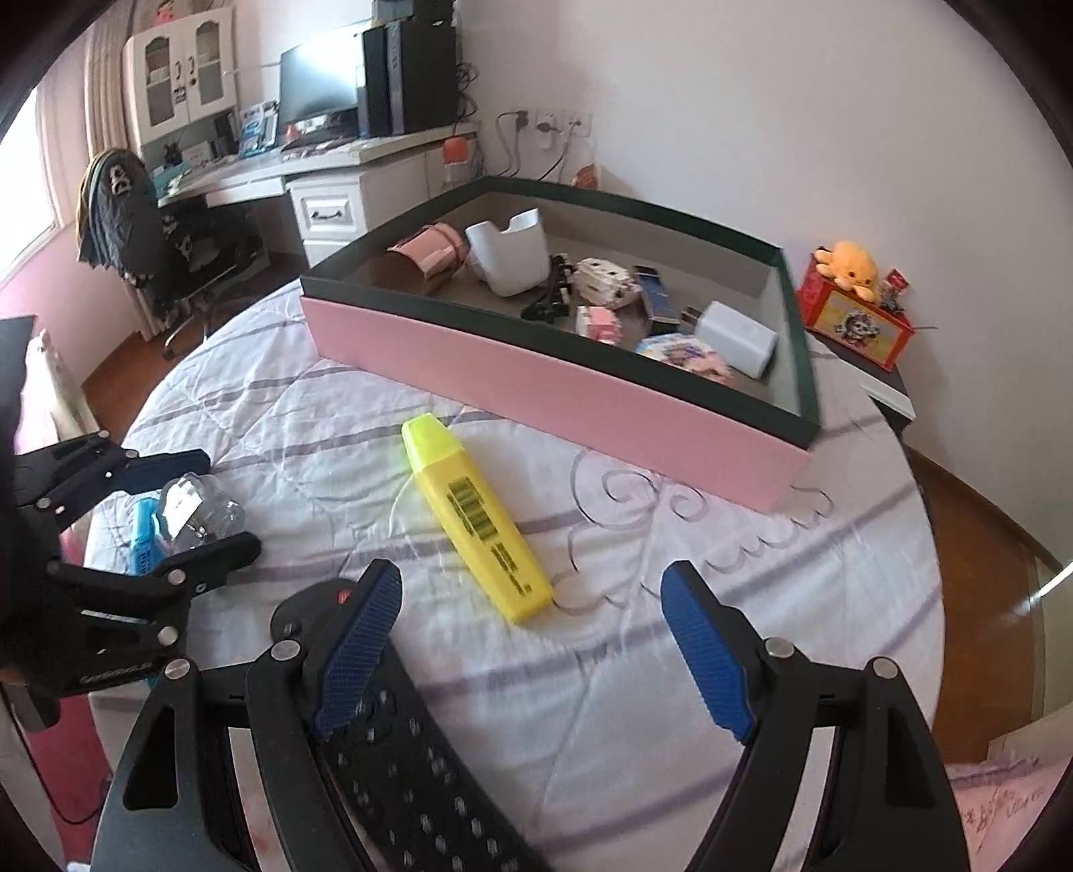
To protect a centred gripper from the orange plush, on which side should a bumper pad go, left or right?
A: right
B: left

A

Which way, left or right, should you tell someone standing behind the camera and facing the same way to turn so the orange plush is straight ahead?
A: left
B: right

B

